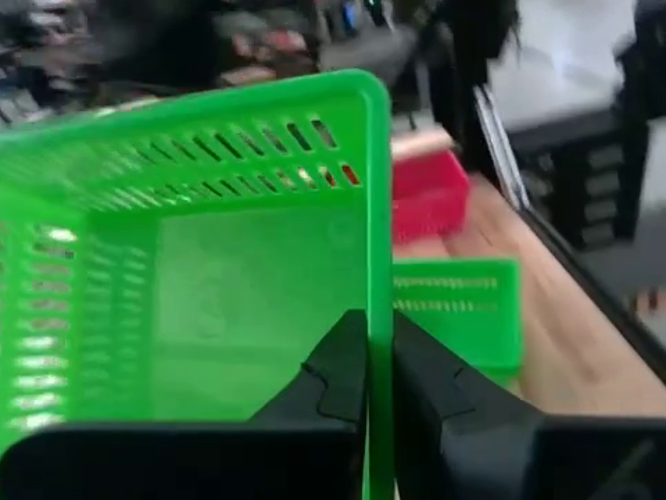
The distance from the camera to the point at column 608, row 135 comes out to 61.1 centimeters.
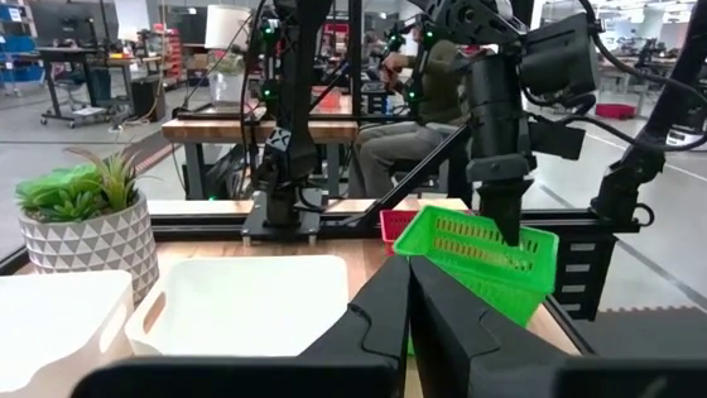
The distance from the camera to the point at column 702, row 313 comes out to 189.0 centimeters.
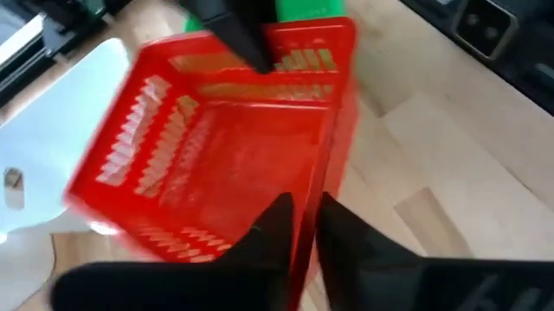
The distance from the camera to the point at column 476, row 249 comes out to 20.0 centimeters.
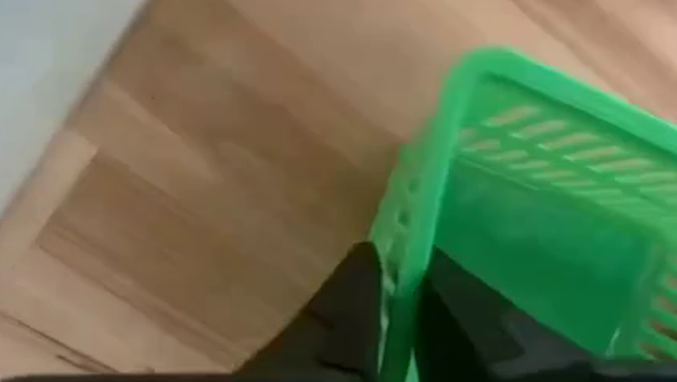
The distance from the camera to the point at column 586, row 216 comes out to 16.2 centimeters.
